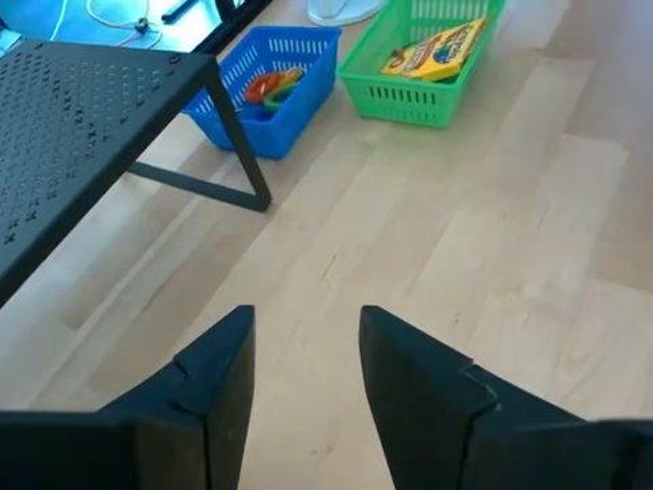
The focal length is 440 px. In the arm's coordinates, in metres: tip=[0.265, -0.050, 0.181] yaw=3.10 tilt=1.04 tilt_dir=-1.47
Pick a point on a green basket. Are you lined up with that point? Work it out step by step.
Green basket: at (389, 97)
Going straight down, the gripper lands at: (359, 484)
Offset right in the image ≈ 0.069 m
Offset up in the image ≈ 0.305 m
Image right, in the arm's axes = (cos(yaw), sin(yaw)) = (cos(3.10), sin(3.10)) = (-0.999, 0.042)
Image up, in the arm's axes = (-sin(yaw), cos(yaw)) = (-0.042, -0.999)
Move = offset right × image right + offset up × image up = 0.069 × (-0.999, 0.042) + 0.305 × (-0.042, -0.999) = (-0.082, -0.302) m
New position = tip + move = (0.265, -0.050) + (-0.082, -0.302) = (0.183, -0.352) m
Length of the move = √((-0.082)² + (-0.302)²) = 0.313 m
Lined up (within 0.02 m)? 0.313 ≥ 0.02, so no
